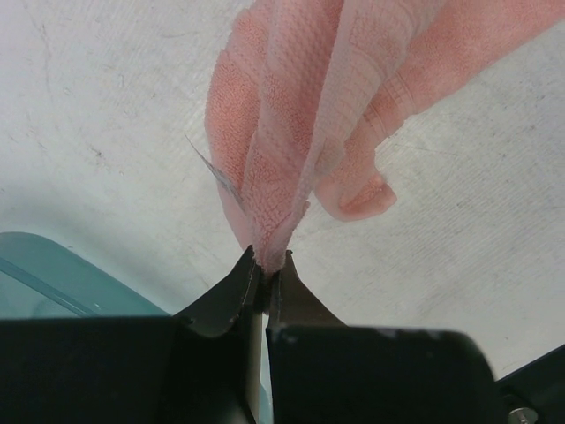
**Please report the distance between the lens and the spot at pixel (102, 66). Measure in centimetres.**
23.7 centimetres.

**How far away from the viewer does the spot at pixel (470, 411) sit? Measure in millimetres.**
28 millimetres.

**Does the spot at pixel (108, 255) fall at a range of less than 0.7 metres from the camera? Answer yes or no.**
Yes.

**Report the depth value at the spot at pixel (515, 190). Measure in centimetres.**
25.5 centimetres.

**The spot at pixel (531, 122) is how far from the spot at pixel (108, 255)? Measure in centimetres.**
34.5 centimetres.

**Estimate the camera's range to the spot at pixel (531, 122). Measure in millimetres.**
234 millimetres.

